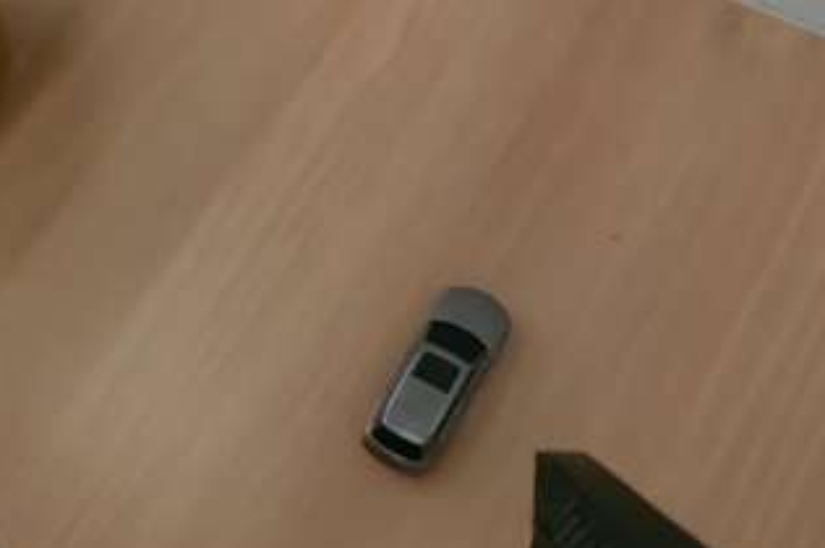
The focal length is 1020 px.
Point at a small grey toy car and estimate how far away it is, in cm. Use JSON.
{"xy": [421, 408], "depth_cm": 32.4}
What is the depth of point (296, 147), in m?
0.40
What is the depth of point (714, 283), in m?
0.36
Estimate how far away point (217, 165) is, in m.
0.40
